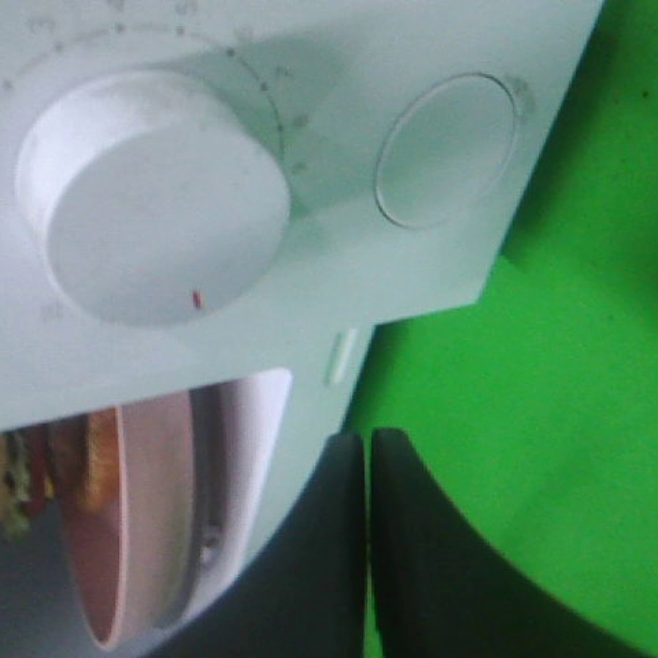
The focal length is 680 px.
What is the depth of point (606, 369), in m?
0.17
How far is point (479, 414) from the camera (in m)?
0.22
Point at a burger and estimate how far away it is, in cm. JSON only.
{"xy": [0, 479], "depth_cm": 29.8}
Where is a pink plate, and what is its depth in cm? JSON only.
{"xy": [128, 549], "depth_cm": 24.7}
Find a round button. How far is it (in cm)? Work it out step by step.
Location: (152, 202)
Edges: (102, 78), (205, 313)
Size in the image = sqrt((205 - 102)^2 + (313 - 78)^2) = 257 px
Real size: about 3.7 cm
Distance = focal length * real size / size in the image = 680 * 3.7 / 257 = 9.8 cm
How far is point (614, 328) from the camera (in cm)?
16.9
